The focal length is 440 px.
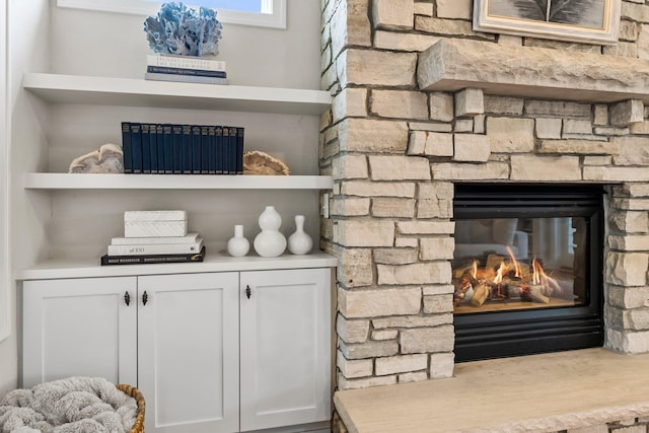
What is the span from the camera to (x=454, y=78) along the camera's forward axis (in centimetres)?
167

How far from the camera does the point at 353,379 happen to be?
1849mm

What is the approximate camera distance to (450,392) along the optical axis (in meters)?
1.80

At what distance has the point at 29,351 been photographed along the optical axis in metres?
1.68

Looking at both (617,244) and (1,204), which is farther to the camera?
(617,244)

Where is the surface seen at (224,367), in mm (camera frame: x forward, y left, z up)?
(1848, 417, -631)

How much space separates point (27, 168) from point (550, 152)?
2226 millimetres

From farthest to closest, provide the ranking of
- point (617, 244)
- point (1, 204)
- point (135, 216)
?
point (617, 244)
point (135, 216)
point (1, 204)

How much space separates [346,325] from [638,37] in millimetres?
1954

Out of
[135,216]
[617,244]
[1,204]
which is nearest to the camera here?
[1,204]

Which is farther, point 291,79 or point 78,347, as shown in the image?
point 291,79

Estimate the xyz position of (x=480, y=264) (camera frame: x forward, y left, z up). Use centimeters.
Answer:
(222, -78, -24)

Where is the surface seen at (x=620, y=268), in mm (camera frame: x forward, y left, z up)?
(2162, -1445, -253)

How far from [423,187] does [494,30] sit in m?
0.76

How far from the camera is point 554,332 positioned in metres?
2.24

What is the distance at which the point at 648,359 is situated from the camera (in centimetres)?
211

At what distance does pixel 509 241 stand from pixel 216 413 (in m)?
1.61

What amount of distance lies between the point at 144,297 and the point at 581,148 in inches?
80.1

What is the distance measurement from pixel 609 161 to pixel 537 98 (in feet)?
1.59

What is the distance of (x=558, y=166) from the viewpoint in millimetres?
2035

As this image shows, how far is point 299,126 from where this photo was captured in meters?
2.27

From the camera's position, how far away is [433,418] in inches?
62.9

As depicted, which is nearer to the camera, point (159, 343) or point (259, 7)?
point (159, 343)
